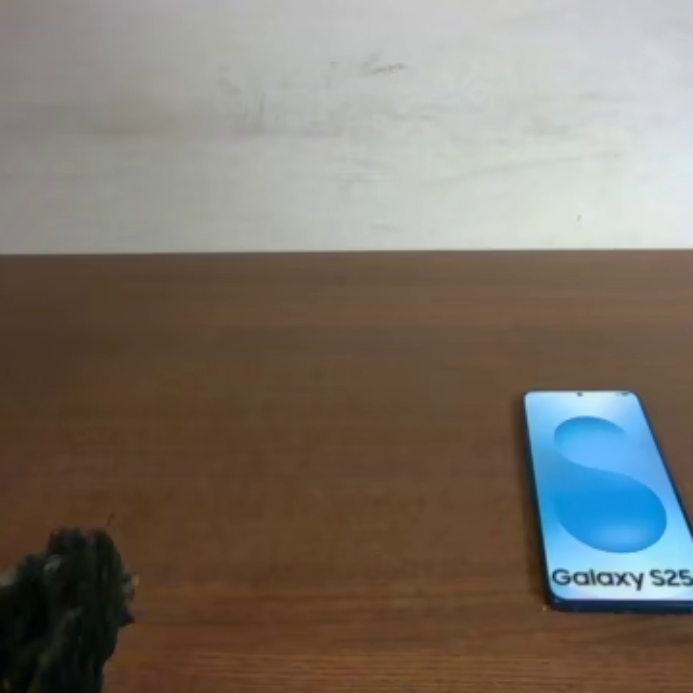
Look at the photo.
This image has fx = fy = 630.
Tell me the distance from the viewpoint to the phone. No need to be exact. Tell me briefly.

Depth: 300 millimetres.

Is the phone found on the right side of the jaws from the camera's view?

yep

